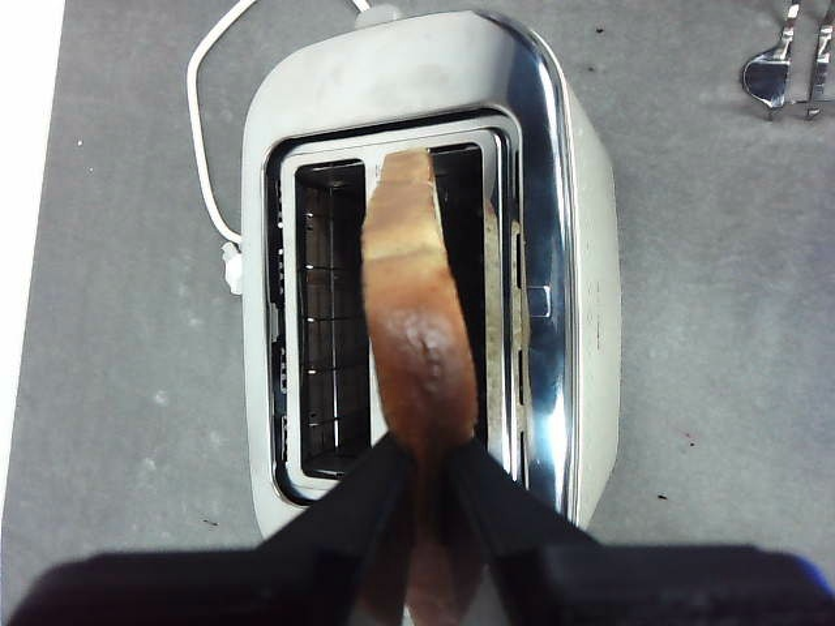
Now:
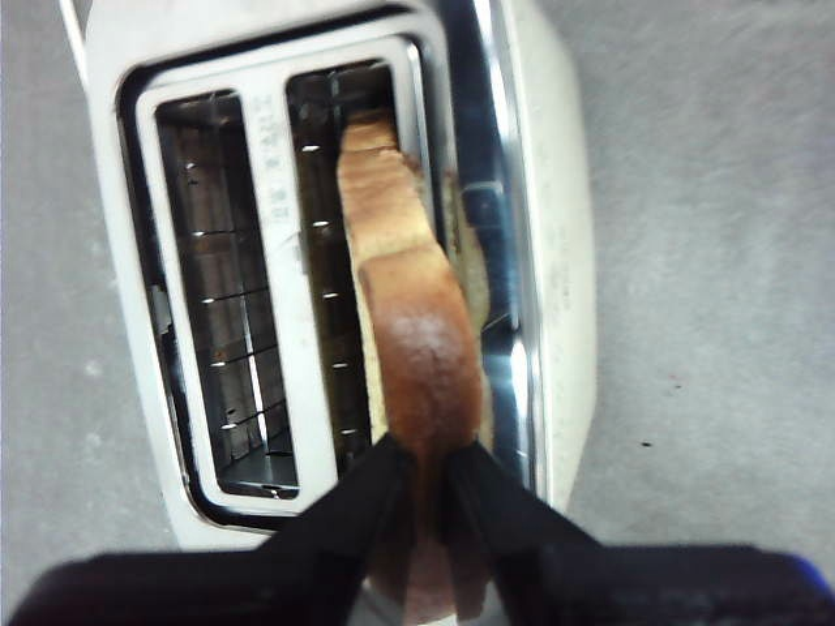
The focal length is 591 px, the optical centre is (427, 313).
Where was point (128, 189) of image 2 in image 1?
[264, 227]
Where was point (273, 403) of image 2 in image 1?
[348, 413]
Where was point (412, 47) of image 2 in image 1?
[496, 137]
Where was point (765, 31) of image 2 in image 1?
[771, 148]
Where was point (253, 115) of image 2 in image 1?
[372, 179]
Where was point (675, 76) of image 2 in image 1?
[695, 178]
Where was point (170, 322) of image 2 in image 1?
[280, 334]
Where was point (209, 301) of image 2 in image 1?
[310, 321]
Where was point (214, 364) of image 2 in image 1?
[310, 372]
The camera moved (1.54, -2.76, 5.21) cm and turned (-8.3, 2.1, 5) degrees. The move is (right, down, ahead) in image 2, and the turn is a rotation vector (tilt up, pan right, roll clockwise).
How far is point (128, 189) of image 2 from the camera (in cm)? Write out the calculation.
Match in image 1: (264, 227)
Lens distortion: small
Corrected for the turn = (264, 227) rotated by (8.3, -2.1, -5) degrees = (224, 152)
Shift in x = 224 - 128 = 96 px
Pixels from centre = 224 - 427 = -203 px
Depth = (focal length × move right - pixels from centre × move ahead) / shift = (591 × 1.54 - (-203) × 5.21) / 96 = (910.14 - (-1057.63)) / 96 = 1967.77 / 96 = 20.5 cm
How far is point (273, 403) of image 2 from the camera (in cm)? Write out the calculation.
Match in image 1: (348, 413)
Lens distortion: small
Corrected for the turn = (348, 413) rotated by (8.3, -2.1, -5) degrees = (332, 334)
Shift in y = 334 - 403 = -69 px
Pixels from centre = 334 - 313 = 21 px
Depth = (focal length × move down - pixels from centre × move ahead) / shift = (591 × (-2.76) - 21 × 5.21) / (-69) = (-1631.16 - 109.41) / (-69) = -1740.57 / (-69) = 25.2 cm
